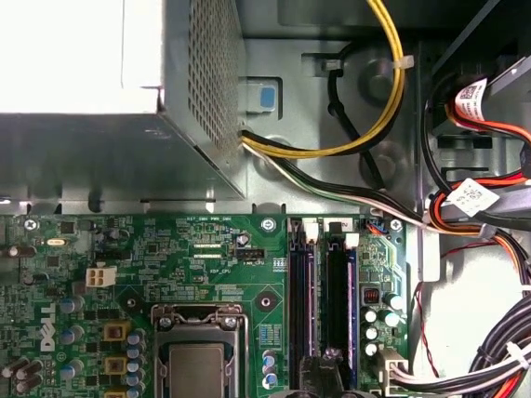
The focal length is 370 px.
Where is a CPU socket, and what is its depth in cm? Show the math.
Position in the image: (199, 353)
Edge pixels: (155, 365), (248, 362)
Apparent span = sqrt((248 - 155)^2 + (365 - 362)^2) = 93 px
Real span: about 5.0 cm
Depth = focal length * real span / apparent span = 370 * 5.0 / 93 = 19.9 cm
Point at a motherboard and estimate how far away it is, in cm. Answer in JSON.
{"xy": [141, 320], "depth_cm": 20.5}
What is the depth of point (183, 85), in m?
0.084
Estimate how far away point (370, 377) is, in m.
0.199
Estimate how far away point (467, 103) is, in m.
0.158
